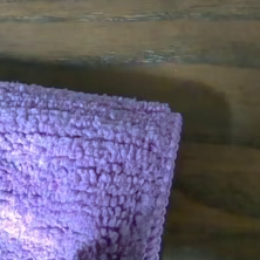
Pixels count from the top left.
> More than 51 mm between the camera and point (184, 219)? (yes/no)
yes
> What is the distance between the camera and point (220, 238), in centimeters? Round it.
~12 cm
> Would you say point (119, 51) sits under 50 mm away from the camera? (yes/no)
no
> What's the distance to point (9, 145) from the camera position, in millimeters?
~100 mm
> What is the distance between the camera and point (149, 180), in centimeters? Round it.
~9 cm
